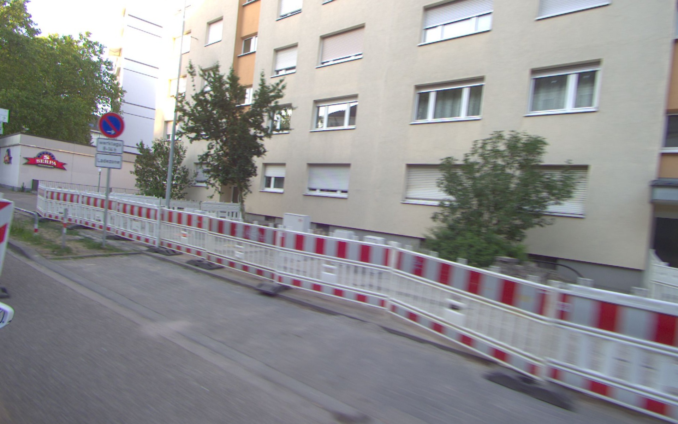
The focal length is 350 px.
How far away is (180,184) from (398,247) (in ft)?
48.7

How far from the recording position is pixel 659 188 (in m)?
7.80

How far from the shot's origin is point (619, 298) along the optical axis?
9013 millimetres

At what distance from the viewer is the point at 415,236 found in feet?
40.8

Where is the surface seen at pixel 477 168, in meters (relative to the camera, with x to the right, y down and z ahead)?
(3.74, -1.40, 9.53)

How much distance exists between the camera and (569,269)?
932 centimetres

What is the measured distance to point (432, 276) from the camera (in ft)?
14.6

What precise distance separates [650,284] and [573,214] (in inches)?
98.6

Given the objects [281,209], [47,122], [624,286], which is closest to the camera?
[624,286]

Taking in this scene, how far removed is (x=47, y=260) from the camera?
6.87m

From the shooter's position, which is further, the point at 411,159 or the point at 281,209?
the point at 281,209

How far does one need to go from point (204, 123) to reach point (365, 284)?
9181mm

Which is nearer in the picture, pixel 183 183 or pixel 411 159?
pixel 411 159

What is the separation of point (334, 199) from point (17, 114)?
132 feet

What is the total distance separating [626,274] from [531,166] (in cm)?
369

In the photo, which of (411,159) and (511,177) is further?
(411,159)

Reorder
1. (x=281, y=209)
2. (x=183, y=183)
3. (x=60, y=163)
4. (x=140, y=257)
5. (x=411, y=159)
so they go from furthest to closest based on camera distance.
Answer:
(x=60, y=163), (x=183, y=183), (x=281, y=209), (x=411, y=159), (x=140, y=257)

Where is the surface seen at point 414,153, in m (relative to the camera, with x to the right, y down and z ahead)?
(2.66, -2.36, 12.56)

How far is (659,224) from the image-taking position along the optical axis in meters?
9.08

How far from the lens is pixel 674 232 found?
8.90 meters

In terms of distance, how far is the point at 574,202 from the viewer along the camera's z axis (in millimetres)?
9753

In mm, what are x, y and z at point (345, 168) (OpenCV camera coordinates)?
(198, -2168, 14655)

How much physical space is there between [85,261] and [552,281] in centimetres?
1112
